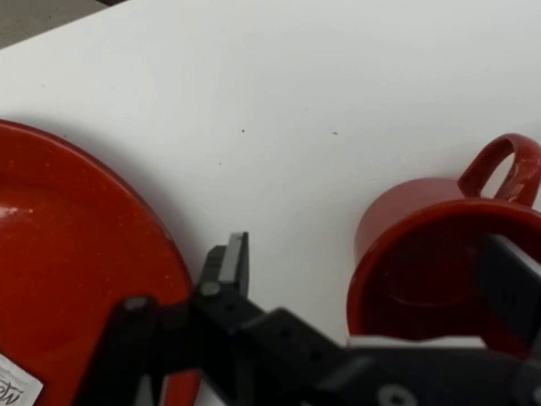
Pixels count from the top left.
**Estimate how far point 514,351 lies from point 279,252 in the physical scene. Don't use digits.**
One hundred thirty millimetres

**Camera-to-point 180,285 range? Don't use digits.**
Two hundred forty-three millimetres

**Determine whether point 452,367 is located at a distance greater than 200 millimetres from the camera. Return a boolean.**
False

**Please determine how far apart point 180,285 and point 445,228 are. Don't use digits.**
One hundred fifty-three millimetres

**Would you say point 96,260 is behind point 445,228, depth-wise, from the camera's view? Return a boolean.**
True

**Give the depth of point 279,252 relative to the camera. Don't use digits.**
Two hundred fifty-two millimetres

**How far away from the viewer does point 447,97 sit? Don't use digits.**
Two hundred eighteen millimetres

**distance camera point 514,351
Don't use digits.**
One hundred eighty millimetres

